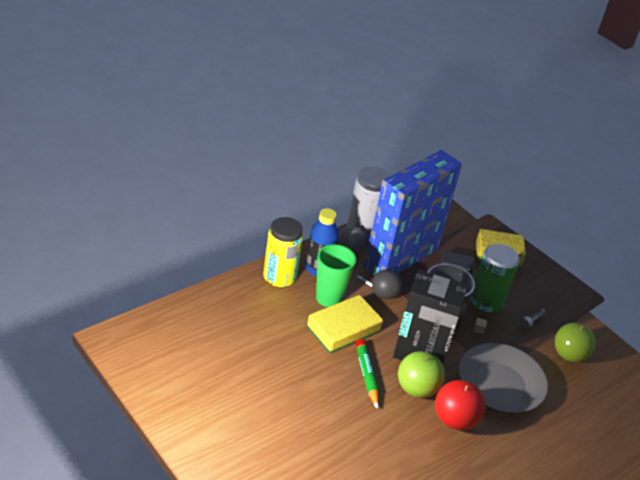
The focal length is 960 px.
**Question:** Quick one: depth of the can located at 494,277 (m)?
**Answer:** approximately 1.8 metres

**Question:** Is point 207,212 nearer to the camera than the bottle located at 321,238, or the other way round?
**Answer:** the bottle located at 321,238

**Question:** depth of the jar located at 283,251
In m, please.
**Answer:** approximately 1.7 metres

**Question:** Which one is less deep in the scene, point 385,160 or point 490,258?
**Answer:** point 490,258

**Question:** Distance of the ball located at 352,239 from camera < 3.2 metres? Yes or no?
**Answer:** yes

